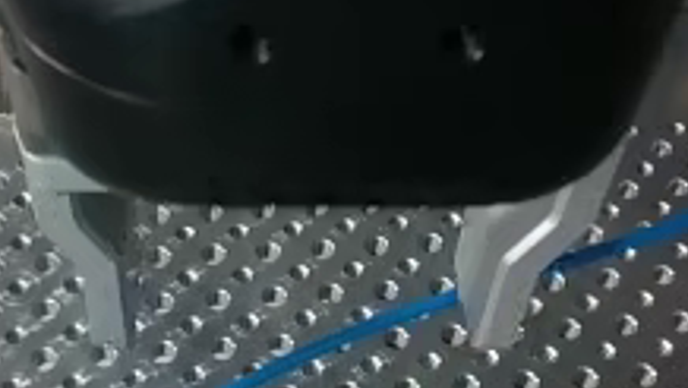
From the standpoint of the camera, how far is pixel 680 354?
340 mm

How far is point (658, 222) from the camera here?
0.376m

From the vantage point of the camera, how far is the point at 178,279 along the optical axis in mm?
337

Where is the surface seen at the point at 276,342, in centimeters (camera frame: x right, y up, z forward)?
(-2.3, -5.1, 32.7)

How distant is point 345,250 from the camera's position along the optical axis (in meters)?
0.352

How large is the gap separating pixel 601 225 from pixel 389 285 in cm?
8.7

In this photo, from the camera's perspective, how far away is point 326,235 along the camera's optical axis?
35.6 centimetres

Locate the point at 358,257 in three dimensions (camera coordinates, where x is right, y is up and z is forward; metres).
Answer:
(0.005, -0.023, 0.352)

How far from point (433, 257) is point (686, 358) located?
91 millimetres

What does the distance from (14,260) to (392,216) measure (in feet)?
0.462

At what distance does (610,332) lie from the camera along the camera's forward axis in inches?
13.50

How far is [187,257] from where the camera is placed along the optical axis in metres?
0.342

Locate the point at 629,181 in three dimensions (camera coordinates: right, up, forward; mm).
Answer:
(109, 4, 389)

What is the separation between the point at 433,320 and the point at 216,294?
7.7 centimetres

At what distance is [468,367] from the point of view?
32.7cm

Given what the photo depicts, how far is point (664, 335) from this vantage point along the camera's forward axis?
34.4 centimetres
